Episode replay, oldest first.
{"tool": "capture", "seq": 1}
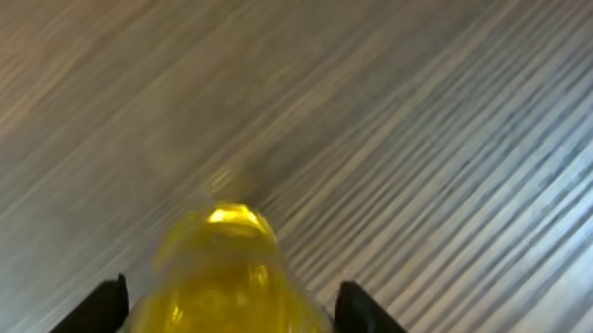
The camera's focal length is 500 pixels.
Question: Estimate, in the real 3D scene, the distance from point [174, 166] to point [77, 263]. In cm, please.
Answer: 6.1 cm.

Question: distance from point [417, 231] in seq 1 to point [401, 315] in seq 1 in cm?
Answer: 3.9 cm.

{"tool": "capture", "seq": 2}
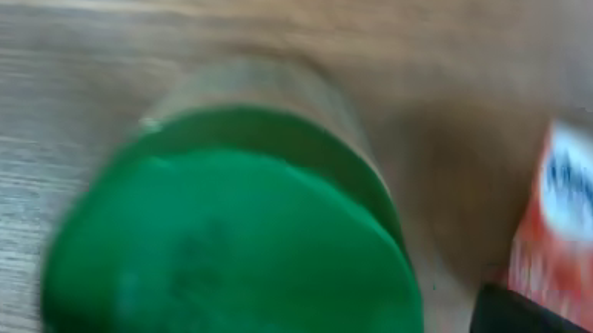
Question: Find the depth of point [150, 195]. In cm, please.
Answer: 7.5 cm.

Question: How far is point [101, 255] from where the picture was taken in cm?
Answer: 7.9 cm.

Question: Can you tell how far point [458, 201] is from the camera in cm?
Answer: 16.9 cm.

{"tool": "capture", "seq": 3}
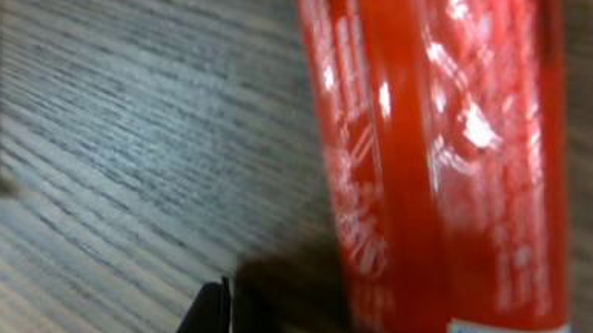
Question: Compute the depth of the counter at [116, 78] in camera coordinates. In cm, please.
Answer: 9.1 cm.

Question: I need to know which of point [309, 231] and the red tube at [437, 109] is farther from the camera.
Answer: Point [309, 231].

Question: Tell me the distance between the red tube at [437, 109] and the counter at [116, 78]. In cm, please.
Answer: 6.0 cm.

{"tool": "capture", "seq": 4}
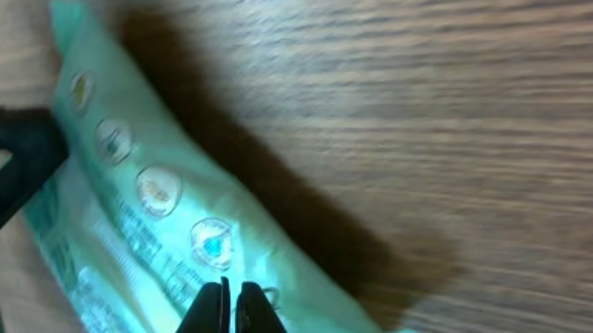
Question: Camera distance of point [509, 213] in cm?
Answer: 10.7 cm.

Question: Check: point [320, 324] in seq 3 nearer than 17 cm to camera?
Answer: Yes.

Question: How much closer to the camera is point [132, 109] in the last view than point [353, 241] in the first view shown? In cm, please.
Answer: 11.2 cm.

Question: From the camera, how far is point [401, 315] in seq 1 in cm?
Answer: 24.0 cm.

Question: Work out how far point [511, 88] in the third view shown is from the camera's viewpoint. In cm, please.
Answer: 5.7 cm.

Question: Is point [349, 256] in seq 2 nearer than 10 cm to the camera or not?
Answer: Yes.

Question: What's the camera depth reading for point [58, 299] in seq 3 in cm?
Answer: 12.4 cm.

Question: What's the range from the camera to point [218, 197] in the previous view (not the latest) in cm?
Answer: 9.2 cm.

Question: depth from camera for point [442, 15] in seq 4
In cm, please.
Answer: 10.3 cm.

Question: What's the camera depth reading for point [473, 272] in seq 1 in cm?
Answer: 24.5 cm.

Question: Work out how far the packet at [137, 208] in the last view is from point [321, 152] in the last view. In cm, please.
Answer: 4.8 cm.

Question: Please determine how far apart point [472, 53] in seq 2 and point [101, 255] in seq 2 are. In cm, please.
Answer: 12.0 cm.

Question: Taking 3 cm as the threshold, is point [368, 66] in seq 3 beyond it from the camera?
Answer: Yes.

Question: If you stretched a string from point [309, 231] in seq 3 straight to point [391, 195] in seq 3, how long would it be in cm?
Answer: 2.2 cm.

